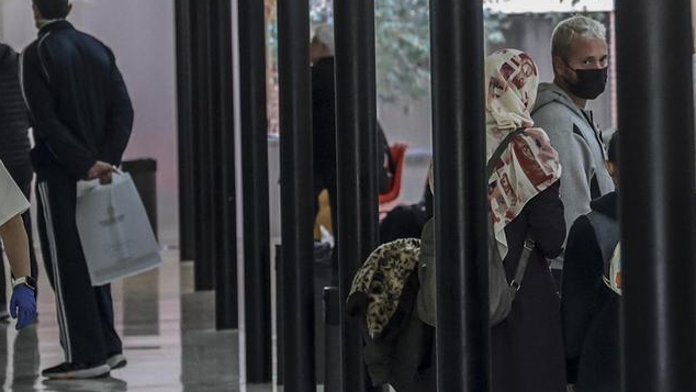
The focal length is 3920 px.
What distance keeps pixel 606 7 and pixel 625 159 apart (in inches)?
1250

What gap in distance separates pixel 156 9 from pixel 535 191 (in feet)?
81.2

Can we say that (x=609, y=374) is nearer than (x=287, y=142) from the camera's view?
Yes

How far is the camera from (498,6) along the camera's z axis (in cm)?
3815

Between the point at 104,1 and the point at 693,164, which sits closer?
the point at 693,164

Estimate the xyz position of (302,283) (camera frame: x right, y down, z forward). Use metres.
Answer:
(-0.18, 0.35, 15.43)

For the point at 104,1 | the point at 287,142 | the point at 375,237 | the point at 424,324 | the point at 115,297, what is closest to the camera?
the point at 424,324

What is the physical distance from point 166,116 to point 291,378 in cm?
2039

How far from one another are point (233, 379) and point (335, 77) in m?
7.28

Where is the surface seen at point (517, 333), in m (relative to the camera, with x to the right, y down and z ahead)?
(0.44, 0.36, 10.15)

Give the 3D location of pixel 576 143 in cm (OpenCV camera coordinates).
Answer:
(65, -15, 1116)

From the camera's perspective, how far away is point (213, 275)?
27.4m

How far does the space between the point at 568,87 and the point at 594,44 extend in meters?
0.18

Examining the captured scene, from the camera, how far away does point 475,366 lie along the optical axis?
9059 mm

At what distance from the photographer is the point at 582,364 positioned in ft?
34.1

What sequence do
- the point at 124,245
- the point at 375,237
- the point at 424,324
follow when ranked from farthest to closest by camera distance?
the point at 124,245, the point at 375,237, the point at 424,324

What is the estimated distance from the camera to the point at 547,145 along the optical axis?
10.1m

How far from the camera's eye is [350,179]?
11994 millimetres

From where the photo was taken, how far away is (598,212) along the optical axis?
10.3 metres

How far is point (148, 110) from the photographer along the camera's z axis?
35.1 meters

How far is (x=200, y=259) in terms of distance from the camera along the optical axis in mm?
27573

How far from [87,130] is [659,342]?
41.4 feet

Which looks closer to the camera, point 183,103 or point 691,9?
point 691,9
